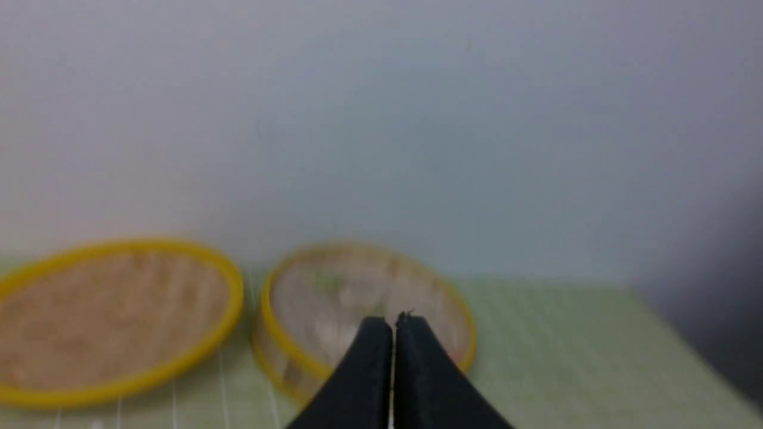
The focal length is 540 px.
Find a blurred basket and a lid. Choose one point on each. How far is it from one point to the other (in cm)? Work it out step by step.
Blurred basket: pixel (279, 333), depth: about 54.2 cm
Lid: pixel (114, 321), depth: about 53.7 cm
Gap across the image: about 16.4 cm
Depth gap = 54.2 - 53.7 = 0.5 cm
Total distance = sqrt(gap across the image^2 + depth gap^2) = sqrt(16.4^2 + 0.5^2) = 16.4 cm
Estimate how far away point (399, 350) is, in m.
0.103
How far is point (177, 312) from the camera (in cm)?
53.7
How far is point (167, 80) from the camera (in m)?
0.556
